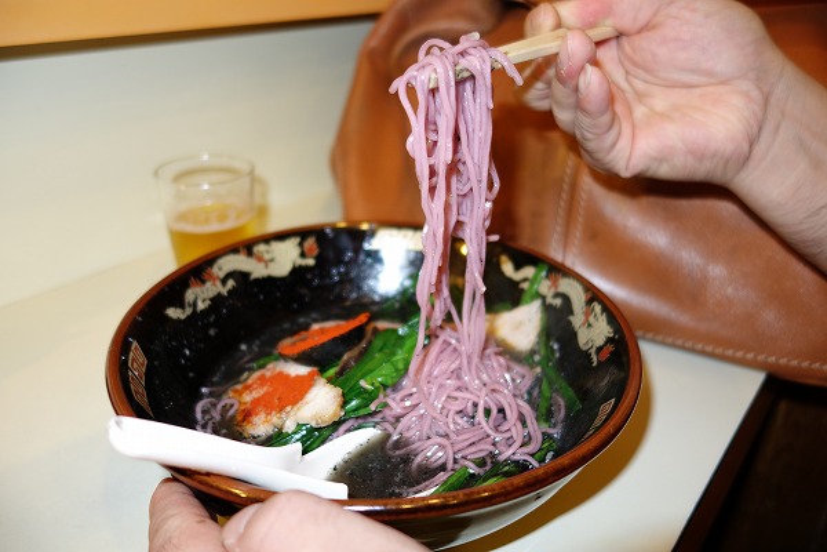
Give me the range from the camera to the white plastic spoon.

~12.6 in

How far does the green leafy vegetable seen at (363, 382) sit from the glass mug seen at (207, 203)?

~6.4 in

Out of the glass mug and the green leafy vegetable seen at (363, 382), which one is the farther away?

the glass mug

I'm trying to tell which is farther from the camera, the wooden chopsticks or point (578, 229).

point (578, 229)

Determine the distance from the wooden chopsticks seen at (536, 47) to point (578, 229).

~4.8 in

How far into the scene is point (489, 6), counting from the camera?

~19.3 in

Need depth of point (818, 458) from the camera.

~20.1 in

